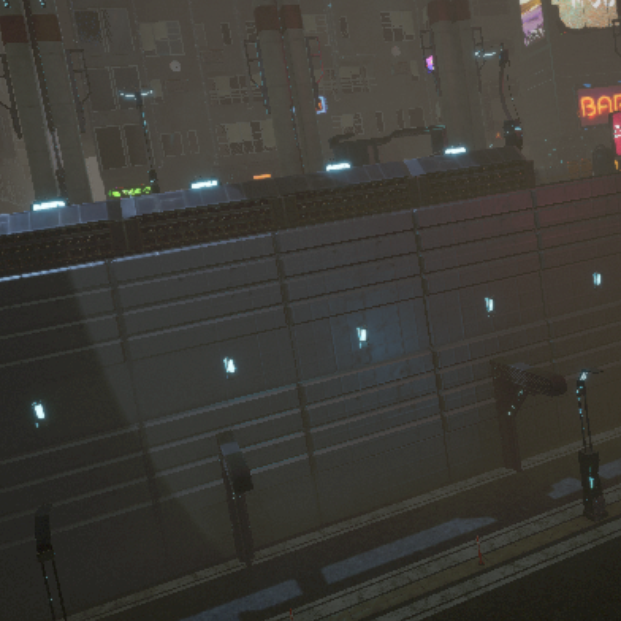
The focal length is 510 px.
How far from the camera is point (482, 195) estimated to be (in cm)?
2214

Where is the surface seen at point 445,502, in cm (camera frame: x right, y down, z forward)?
(547, 768, 2159)

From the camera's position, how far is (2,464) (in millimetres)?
17138

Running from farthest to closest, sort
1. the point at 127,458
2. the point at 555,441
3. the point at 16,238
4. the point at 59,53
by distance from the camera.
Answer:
the point at 555,441 → the point at 59,53 → the point at 127,458 → the point at 16,238

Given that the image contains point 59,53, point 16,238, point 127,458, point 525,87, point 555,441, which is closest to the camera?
point 16,238

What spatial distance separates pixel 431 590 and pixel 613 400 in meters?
14.4

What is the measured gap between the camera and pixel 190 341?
18559mm

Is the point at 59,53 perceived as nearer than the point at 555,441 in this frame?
Yes

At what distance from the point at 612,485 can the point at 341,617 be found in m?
12.1

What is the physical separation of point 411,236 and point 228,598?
14786mm

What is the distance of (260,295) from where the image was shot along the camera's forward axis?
19.2 meters

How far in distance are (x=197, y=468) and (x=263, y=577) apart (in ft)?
14.5

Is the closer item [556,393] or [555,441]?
[556,393]

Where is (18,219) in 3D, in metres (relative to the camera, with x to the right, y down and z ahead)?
(-10.19, -3.23, 17.15)

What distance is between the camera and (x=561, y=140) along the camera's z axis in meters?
35.5

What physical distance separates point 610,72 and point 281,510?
122 ft

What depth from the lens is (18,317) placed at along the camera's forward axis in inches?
658

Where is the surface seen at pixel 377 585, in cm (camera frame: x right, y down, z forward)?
(218, 892, 1768)

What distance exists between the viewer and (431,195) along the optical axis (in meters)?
21.8

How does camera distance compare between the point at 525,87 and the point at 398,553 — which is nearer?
the point at 398,553

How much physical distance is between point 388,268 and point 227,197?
7088 mm

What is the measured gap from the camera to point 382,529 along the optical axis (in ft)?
67.3

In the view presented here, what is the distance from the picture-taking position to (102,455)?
59.4 feet
